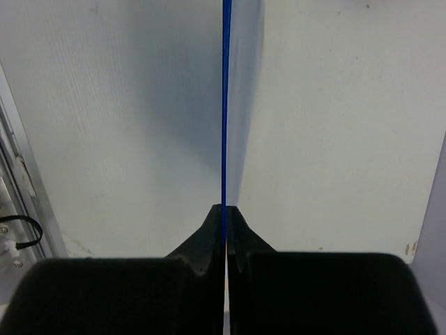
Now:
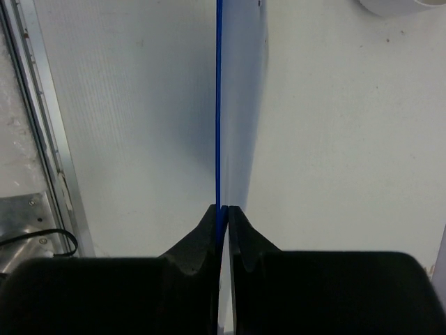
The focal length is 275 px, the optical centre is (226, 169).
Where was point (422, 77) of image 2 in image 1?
[405, 46]
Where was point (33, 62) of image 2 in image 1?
out of view
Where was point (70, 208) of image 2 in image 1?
[32, 194]
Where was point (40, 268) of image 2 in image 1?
on the gripper
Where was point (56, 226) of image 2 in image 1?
[18, 213]
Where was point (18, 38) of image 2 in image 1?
out of view
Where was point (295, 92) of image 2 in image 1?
[269, 64]
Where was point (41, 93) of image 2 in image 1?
out of view
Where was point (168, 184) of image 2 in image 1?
[137, 166]
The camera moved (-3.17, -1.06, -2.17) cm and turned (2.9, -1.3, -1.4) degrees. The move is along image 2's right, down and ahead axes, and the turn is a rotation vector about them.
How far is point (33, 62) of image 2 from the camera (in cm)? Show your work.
In image 1: out of view, so can't triangulate
Estimated depth ~ 33.7 cm
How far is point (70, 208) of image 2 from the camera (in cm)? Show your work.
In image 1: (32, 194)
Lens distortion: small
Without the rotation = (32, 194) rotated by (-2.9, 1.3, 1.4) degrees = (39, 203)
Disparity in x = 39 - 70 = -31 px
Pixels from centre = 39 - 226 = -187 px
Depth = (focal length * move right - pixels from centre * move ahead) / disparity = (275 * (-3.17) - (-187) * (-2.17)) / (-31) = (-871.75 - 405.79) / (-31) = -1277.54 / (-31) = 41.2 cm
